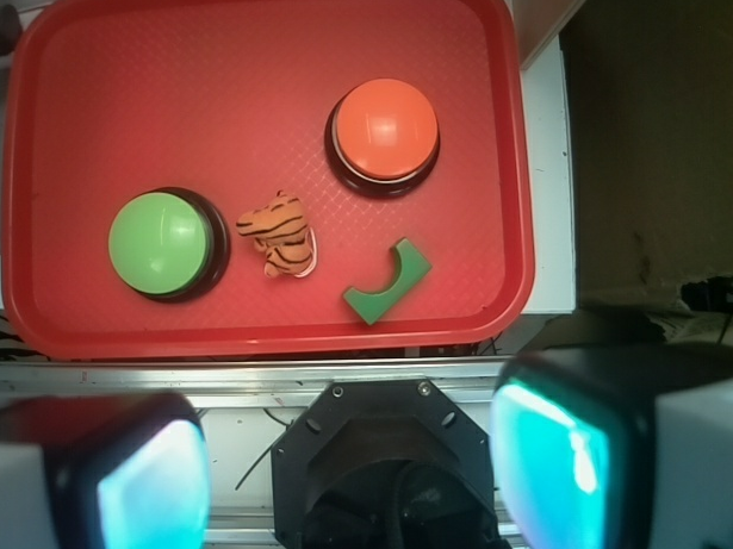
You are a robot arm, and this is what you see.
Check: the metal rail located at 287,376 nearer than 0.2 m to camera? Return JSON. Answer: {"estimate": false}
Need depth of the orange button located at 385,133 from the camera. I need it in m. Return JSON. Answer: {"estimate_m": 0.268}
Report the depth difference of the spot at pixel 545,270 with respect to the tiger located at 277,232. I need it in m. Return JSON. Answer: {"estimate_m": 0.055}
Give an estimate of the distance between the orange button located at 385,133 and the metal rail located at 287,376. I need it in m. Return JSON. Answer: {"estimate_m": 0.188}
